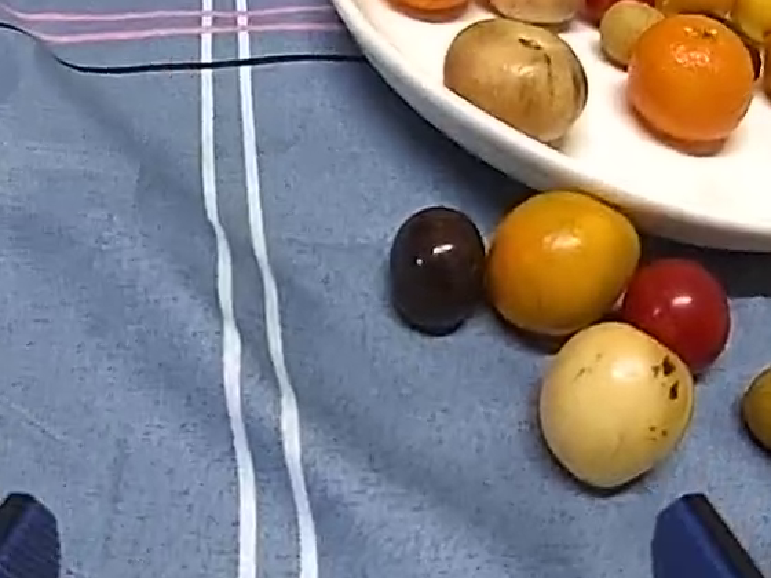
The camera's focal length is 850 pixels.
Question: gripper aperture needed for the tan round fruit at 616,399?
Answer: ~3.5 cm

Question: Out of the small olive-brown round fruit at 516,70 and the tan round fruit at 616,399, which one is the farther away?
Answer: The small olive-brown round fruit

